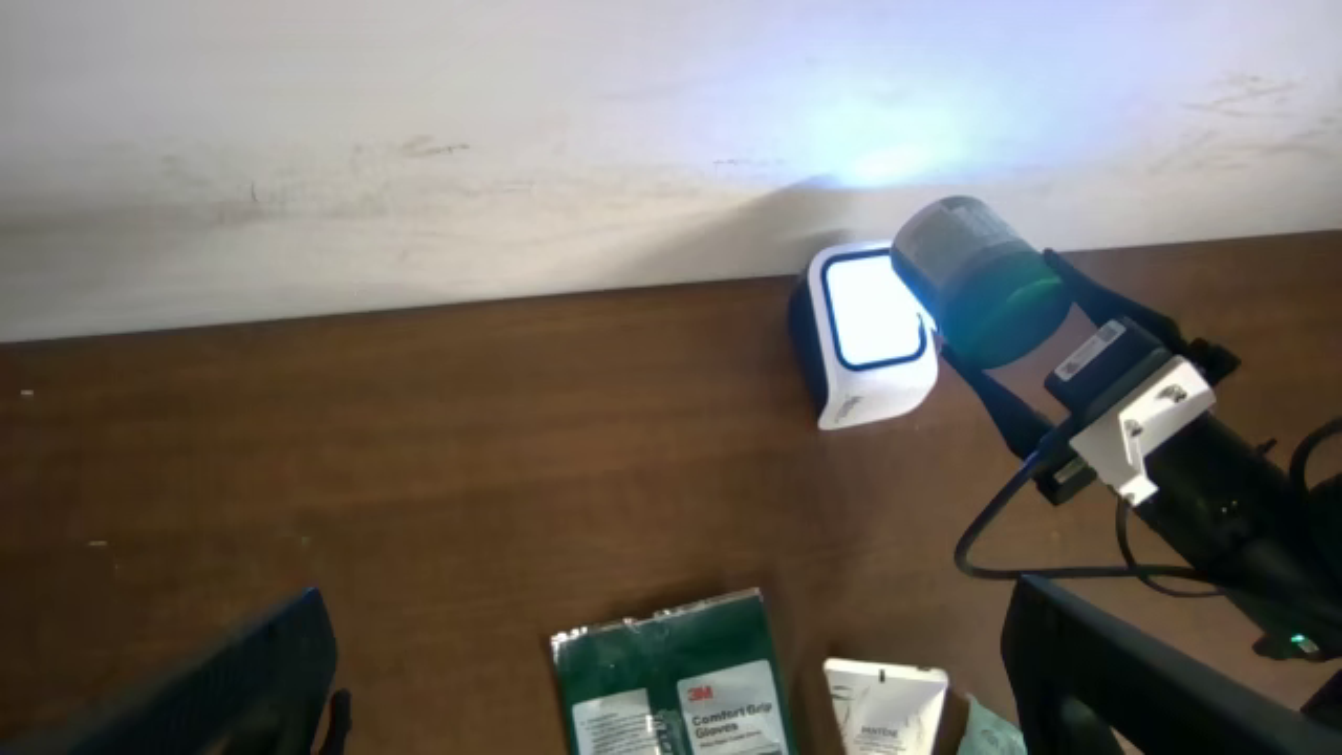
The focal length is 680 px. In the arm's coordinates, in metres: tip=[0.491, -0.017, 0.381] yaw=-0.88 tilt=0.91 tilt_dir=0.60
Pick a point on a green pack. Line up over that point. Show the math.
Green pack: at (667, 678)
Going straight down, the gripper lands at: (596, 684)
Gap right in the image ≈ 0.046 m
Gap up in the image ≈ 0.004 m
Image right, in the arm's axes = (cos(yaw), sin(yaw)) = (cos(-0.88), sin(-0.88)) = (0.637, -0.771)
Image up, in the arm's axes = (-sin(yaw), cos(yaw)) = (0.771, 0.637)
Move = gap right × image right + gap up × image up = 0.046 × (0.637, -0.771) + 0.004 × (0.771, 0.637) = (0.032, -0.033) m
Goal = tip + move = (0.491, -0.017) + (0.032, -0.033) = (0.523, -0.050) m
Distance to move = √(0.032² + (-0.033)²) = 0.046 m
Already lined up (within 0.02 m)? 0.046 ≥ 0.02, so no
